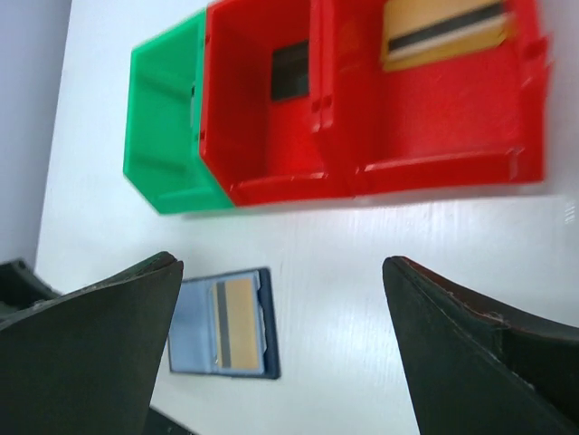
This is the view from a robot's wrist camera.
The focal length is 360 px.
[INFO] camera range gap the point at (268, 266) over the point at (512, 82): 10.7 cm
[INFO] the point at (459, 211) z distance from camera: 24.8 cm
[INFO] lens-to-point at (105, 381) distance: 8.7 cm
[INFO] the point at (231, 138) vs the point at (46, 141) nearer: the point at (231, 138)
[INFO] straight-line distance the point at (105, 381) to the point at (46, 141): 80.6 cm
